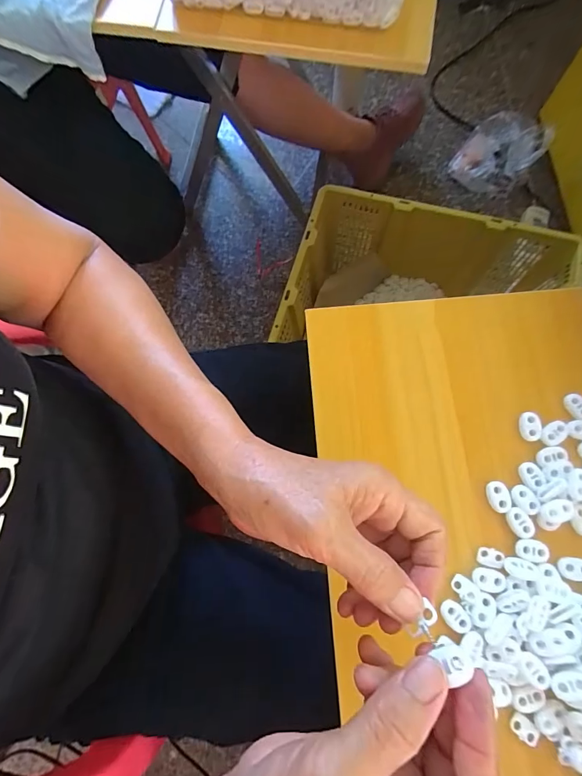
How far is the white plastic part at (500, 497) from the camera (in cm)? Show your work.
Endpoints: (498, 481), (498, 513)
Actual span ≈ 2.4 cm
Span in pixels = 513 - 481 = 32 px
Focal length ≈ 380 px
Depth = focal length · actual span / span in pixels = 380 · 2.4 / 32 = 28.5 cm
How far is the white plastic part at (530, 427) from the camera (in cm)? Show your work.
Endpoints: (530, 411), (530, 442)
Actual span ≈ 2.4 cm
Span in pixels = 442 - 411 = 31 px
Depth = focal length · actual span / span in pixels = 380 · 2.4 / 31 = 29.4 cm
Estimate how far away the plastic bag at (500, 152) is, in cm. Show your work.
Endpoints: (529, 117), (467, 190)
Actual span ≈ 23.4 cm
Span in pixels = √((529 - 467)² + (190 - 117)²) = 96 px
Depth = focal length · actual span / span in pixels = 380 · 23.4 / 96 = 92.6 cm
